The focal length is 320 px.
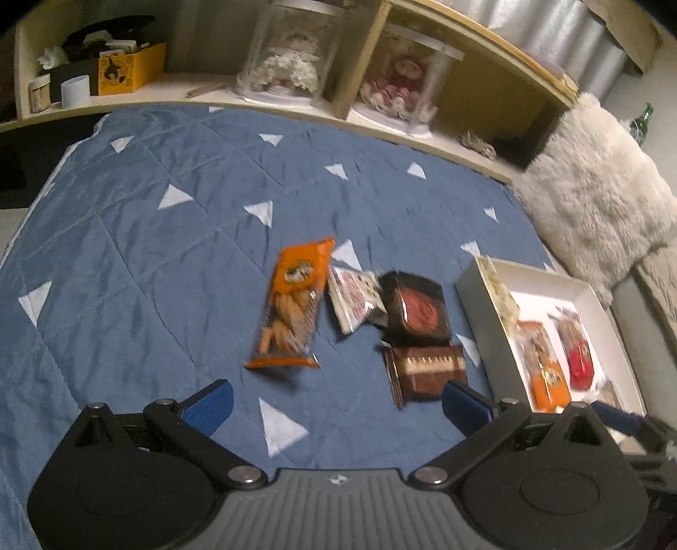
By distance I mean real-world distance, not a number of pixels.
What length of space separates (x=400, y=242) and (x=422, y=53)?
1.415ft

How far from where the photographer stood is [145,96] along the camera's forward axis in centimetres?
41.2

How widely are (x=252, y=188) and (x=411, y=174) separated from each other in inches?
11.09

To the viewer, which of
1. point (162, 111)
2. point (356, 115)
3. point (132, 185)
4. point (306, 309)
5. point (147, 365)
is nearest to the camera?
point (147, 365)

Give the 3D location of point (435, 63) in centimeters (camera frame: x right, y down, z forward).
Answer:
(18.1, -45.2, 43.1)

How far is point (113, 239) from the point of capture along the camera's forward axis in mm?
244

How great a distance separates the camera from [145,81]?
0.444 meters

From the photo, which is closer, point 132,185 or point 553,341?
point 132,185

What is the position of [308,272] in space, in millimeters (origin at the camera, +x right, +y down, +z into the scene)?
(-25, -31, 269)

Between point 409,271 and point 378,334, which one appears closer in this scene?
point 378,334

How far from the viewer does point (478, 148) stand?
25.64 inches

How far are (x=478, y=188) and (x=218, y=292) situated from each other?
0.520 metres

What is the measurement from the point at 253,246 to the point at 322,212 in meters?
0.104

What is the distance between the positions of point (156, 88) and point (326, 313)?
594mm

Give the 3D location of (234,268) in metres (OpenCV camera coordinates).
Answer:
(-0.096, -0.038, 0.283)

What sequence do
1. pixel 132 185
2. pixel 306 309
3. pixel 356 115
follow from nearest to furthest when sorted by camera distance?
pixel 306 309 → pixel 132 185 → pixel 356 115

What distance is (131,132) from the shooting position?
33.1 centimetres

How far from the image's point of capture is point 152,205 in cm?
28.1

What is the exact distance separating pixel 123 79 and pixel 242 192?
0.448 metres

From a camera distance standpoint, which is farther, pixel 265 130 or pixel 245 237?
pixel 265 130

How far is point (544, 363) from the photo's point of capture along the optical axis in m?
0.320

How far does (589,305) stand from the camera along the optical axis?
44.7 cm

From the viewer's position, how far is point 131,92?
16.28 inches
